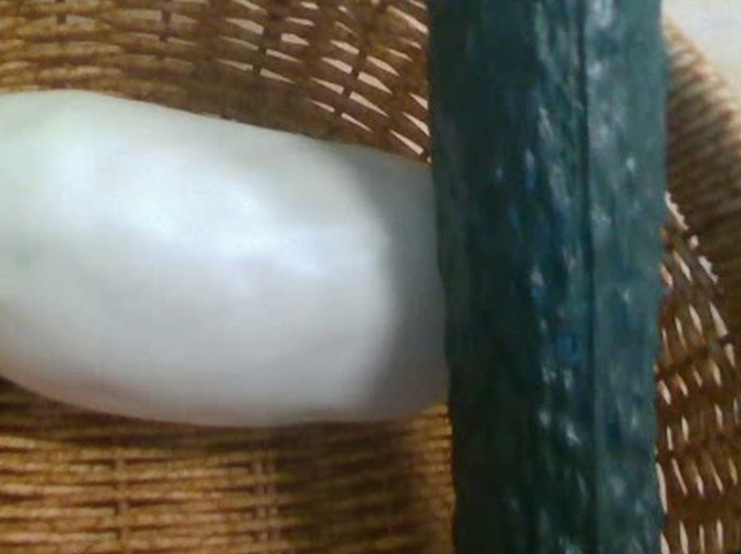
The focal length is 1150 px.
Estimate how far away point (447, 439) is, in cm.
25.3
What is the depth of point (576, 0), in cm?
17.6
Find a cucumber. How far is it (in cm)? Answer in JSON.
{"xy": [546, 44], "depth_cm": 17.8}
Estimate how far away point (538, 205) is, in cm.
18.2
